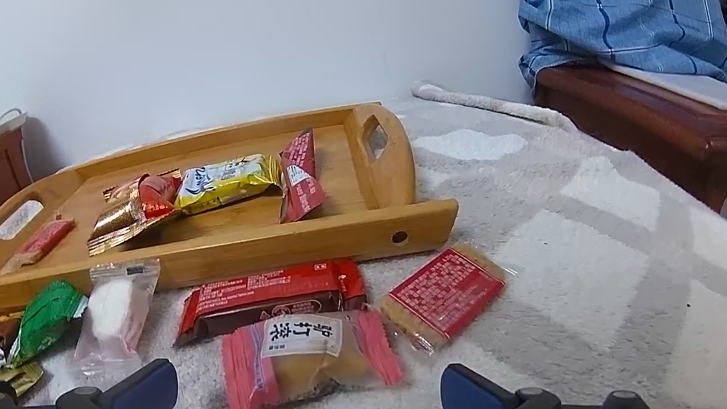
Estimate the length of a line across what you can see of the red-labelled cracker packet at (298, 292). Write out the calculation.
Physical size ≈ 9.1 cm
Opposite edges: (182, 317), (362, 279)
Size in pixels = √((362 − 182)² + (317 − 279)²) = 184 px
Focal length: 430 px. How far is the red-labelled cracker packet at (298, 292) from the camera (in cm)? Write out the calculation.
Depth = focal length × physical size ÷ size in pixels = 430 × 9.1 ÷ 184 = 21.3 cm
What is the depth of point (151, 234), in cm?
27.4
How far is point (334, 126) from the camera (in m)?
0.424
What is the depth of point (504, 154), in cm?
32.6
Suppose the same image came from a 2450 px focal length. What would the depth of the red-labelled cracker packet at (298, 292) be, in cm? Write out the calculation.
Depth = focal length × physical size ÷ size in pixels = 2450 × 9.1 ÷ 184 = 121.2 cm
